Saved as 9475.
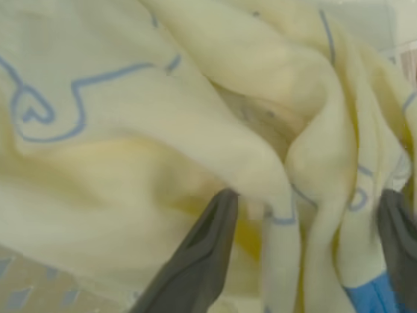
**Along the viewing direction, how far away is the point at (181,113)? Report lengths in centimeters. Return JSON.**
{"estimate_cm": 10.2}

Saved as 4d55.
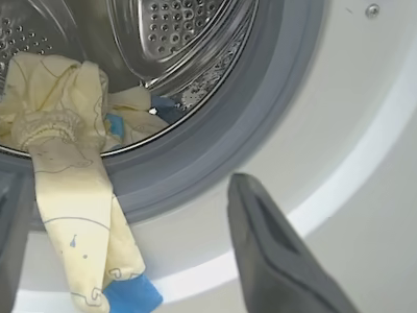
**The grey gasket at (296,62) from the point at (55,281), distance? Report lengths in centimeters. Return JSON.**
{"estimate_cm": 26.6}

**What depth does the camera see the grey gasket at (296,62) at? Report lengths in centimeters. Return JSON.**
{"estimate_cm": 35.7}

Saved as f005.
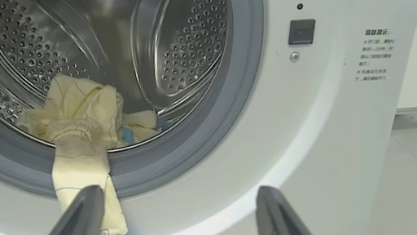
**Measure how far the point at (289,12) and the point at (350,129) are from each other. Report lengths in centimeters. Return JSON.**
{"estimate_cm": 13.1}

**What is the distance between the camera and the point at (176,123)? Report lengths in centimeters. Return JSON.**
{"estimate_cm": 45.0}

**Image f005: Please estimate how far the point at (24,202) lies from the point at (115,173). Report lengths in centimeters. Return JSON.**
{"estimate_cm": 10.6}

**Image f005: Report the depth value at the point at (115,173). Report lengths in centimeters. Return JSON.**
{"estimate_cm": 42.5}

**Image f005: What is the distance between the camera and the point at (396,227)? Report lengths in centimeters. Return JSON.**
{"estimate_cm": 86.1}

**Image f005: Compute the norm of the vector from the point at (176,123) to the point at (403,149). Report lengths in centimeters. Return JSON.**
{"estimate_cm": 93.1}

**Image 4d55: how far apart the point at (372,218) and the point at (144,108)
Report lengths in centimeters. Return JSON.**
{"estimate_cm": 32.0}

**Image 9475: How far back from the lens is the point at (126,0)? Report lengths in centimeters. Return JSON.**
{"estimate_cm": 11.7}

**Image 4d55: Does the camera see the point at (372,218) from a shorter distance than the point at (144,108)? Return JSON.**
{"estimate": true}

